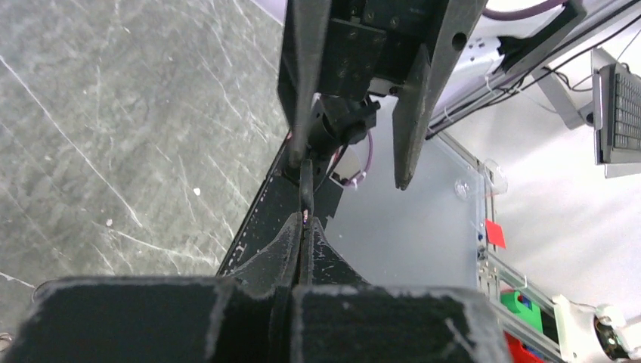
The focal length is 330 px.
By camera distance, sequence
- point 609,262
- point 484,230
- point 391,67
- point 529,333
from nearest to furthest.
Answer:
point 391,67, point 529,333, point 484,230, point 609,262

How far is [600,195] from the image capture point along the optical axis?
1.13 meters

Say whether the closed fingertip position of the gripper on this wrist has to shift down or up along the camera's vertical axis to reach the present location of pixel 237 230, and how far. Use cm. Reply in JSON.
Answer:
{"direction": "down", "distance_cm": 4.6}

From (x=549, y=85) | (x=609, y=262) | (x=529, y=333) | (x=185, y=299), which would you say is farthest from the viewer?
(x=609, y=262)

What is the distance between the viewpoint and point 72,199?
1.149ft

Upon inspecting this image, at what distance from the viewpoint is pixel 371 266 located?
0.55 meters

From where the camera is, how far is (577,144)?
979 millimetres

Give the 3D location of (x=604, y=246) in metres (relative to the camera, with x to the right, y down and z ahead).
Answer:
(1.172, 0.260, 1.328)

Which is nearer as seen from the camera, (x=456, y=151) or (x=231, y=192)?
(x=231, y=192)

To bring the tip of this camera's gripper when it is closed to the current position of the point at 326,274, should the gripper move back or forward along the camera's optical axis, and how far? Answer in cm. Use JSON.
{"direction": "back", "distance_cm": 6.7}

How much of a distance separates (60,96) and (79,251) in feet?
0.63

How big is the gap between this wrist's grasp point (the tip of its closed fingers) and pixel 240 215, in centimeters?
32.3

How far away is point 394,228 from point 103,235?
0.46 metres

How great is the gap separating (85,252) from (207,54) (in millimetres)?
351

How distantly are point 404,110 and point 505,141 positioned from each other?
99.3cm

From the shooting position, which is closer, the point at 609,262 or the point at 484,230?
the point at 484,230

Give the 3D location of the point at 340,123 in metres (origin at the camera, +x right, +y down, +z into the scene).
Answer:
(0.030, -0.085, 0.464)

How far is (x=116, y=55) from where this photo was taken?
0.45 meters

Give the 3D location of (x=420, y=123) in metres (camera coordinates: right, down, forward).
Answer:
(0.051, -0.030, 0.165)

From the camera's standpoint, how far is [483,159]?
1.07 m

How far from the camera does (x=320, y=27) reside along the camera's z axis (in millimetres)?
162

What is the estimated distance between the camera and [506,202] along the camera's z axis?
1.26 metres

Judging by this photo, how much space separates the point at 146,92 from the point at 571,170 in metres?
1.23

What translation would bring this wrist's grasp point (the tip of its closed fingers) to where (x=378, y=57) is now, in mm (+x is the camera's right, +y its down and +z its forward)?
(42, -95, 51)

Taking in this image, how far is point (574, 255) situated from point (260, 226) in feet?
5.07

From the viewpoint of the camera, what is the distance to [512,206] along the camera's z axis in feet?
4.16
